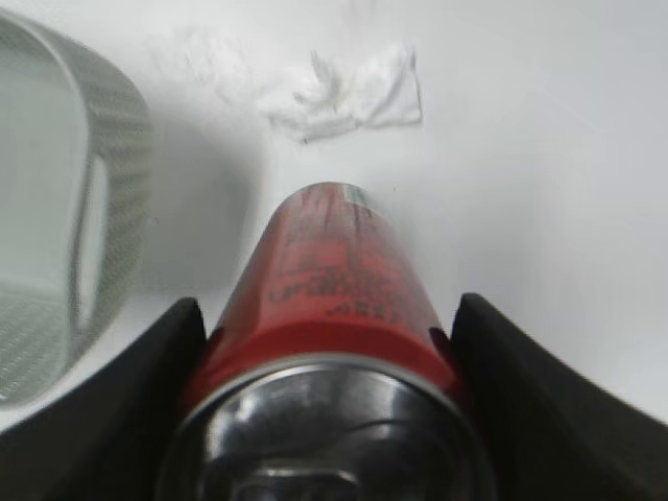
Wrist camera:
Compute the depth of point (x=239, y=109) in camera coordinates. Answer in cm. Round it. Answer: About 33 cm
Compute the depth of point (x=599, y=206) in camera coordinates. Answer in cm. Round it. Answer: About 34 cm
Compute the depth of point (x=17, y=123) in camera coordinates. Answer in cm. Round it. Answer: About 33 cm
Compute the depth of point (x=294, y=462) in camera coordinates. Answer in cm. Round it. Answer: About 8 cm
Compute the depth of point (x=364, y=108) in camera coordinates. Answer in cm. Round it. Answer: About 31 cm
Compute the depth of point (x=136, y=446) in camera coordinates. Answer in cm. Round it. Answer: About 8 cm
